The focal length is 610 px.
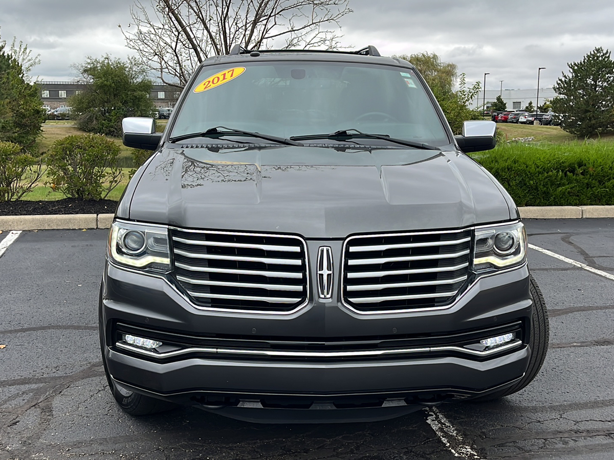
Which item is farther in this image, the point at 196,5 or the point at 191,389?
the point at 196,5

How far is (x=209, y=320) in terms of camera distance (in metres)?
2.42

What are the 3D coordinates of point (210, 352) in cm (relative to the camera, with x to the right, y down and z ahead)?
(-38, 49, 243)

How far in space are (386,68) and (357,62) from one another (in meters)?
0.22

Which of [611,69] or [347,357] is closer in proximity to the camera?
[347,357]

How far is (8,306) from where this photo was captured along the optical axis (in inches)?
202

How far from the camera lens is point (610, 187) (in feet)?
32.3

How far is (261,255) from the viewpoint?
247 cm

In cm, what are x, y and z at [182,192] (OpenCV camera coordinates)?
(-54, -16, 269)

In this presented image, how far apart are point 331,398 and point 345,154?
54.1 inches

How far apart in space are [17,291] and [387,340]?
4275 mm

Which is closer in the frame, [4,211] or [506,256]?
[506,256]

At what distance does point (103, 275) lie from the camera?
273cm

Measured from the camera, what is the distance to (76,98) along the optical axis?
58.2 metres

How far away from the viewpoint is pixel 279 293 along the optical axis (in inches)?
97.2

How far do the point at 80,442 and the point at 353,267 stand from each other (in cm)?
165

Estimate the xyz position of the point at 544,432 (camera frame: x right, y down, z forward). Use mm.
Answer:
(1212, 1032, 3115)

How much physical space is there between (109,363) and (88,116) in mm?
58956

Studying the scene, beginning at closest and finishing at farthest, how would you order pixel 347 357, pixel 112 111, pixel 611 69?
pixel 347 357, pixel 611 69, pixel 112 111

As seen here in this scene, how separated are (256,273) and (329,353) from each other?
0.43m

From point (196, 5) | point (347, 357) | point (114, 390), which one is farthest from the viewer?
point (196, 5)

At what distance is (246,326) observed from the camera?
7.94 feet

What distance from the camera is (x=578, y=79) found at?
49.1 meters
